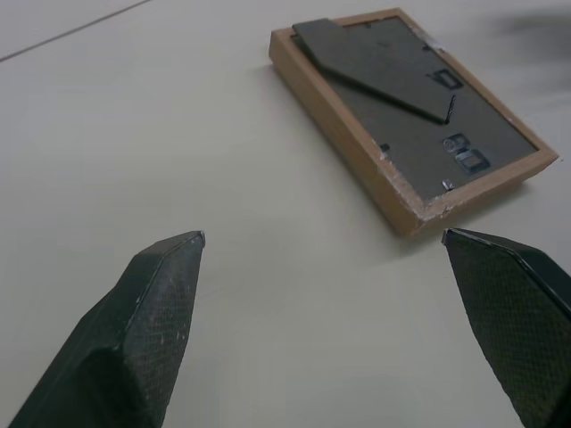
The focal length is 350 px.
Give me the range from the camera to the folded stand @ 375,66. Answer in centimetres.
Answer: 24.2 centimeters.
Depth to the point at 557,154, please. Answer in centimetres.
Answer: 23.2 centimeters.
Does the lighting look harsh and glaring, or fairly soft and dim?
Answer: The lighting looks fairly soft and dim.
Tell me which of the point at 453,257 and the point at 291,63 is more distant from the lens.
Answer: The point at 291,63.
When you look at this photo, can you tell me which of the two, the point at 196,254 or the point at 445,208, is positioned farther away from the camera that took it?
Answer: The point at 445,208.
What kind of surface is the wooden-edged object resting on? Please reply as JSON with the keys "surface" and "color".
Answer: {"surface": "smooth flat tabletop", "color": "off-white"}
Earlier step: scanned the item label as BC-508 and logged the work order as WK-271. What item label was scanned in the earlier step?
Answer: BC-508
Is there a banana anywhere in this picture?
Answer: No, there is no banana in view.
